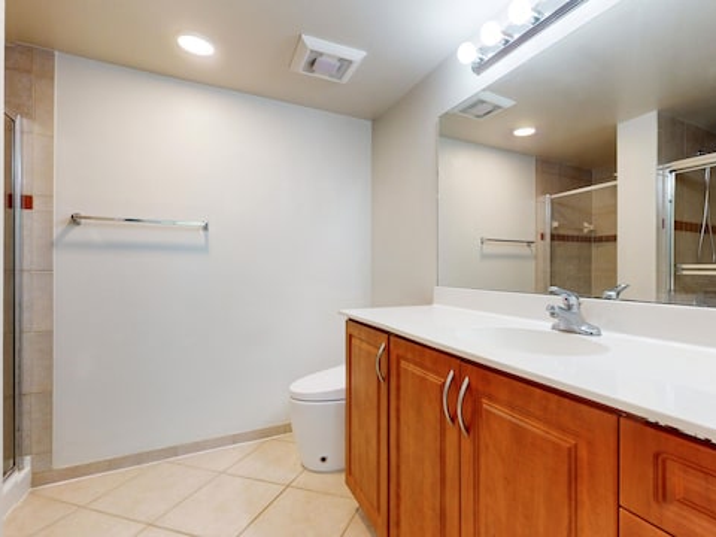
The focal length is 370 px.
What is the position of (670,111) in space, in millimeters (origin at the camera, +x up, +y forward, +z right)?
(441, 931, 877)

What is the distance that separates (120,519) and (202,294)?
3.40 feet

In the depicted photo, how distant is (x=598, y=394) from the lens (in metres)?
0.52

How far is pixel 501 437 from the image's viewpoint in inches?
28.9

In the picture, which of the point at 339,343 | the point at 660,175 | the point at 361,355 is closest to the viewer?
the point at 660,175

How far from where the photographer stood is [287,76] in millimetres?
2002

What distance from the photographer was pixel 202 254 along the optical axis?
2.16m

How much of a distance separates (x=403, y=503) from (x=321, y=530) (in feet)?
1.78

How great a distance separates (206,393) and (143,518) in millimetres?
639

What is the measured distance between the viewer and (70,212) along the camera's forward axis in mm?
1952

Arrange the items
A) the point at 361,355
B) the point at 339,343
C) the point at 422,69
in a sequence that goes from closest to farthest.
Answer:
the point at 361,355 → the point at 422,69 → the point at 339,343

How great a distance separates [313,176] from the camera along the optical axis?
7.83ft

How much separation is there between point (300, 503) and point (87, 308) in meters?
1.39

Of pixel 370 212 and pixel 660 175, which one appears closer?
pixel 660 175

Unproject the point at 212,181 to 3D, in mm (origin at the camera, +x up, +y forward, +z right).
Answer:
(489, 2168, -793)

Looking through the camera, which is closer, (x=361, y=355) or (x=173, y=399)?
(x=361, y=355)

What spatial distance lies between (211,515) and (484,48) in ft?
7.33

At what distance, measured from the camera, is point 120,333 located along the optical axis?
2.02 metres

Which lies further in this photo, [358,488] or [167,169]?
[167,169]

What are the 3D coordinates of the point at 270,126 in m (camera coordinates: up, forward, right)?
(0.86, 2.29, -0.51)

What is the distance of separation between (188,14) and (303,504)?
2097 millimetres

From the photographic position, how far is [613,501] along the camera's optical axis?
51cm

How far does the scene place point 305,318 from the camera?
237cm
